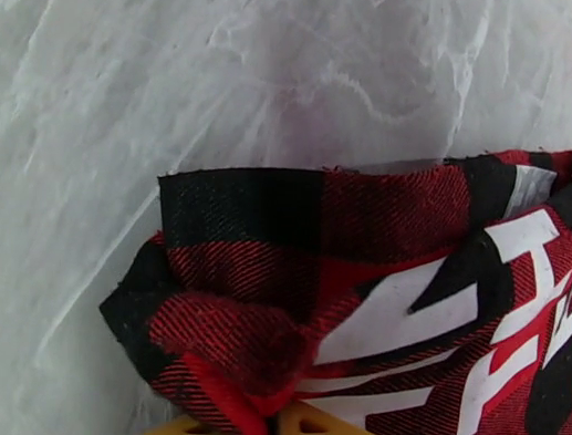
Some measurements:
Can you tell how far the shirt at (419, 312) is from the camera?
1) 0.7 inches 2) 2.1 inches 3) 1.2 inches 4) 3.5 inches
4
How much farther from the viewer is the point at (311, 30) than the point at (121, 145)?
1) 1.0 inches 2) 0.5 inches
1
Nearer to camera: the point at (230, 188), or the point at (571, 24)?
1) the point at (571, 24) 2) the point at (230, 188)
2
Tell which is farther away: the point at (152, 173) or the point at (376, 34).
1) the point at (152, 173) 2) the point at (376, 34)
2
Let me check the distance from the point at (230, 188) to the shirt at (419, 312).
1) 1.1 inches 2) 2.9 inches 3) 1.8 inches
3
Estimate how far from the lens the point at (517, 224) is.
1) 4.0 inches 2) 2.0 inches 3) 1.0 inches
1
Judging from the image, how far is the point at (376, 34) from the point at (152, 173)?
1) 1.9 inches 2) 3.3 inches
2
